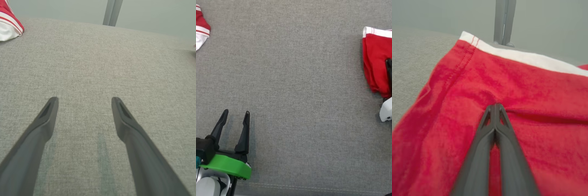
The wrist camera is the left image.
The camera's distance to the grey metal post located at (112,12) comes out to 631 millimeters.
The depth at the surface at (60,185) is 105 millimeters.
The camera sees the surface at (177,80) at a depth of 223 millimeters.
The surface at (189,156) appears at a camera distance of 147 millimeters.
From the camera's viewpoint, the closer of the surface at (13,47) and the surface at (70,149) is the surface at (70,149).
Looking through the camera, the surface at (106,56) is about 227 millimeters away.
The z-distance from the camera to the surface at (120,51) is 249 millimeters.
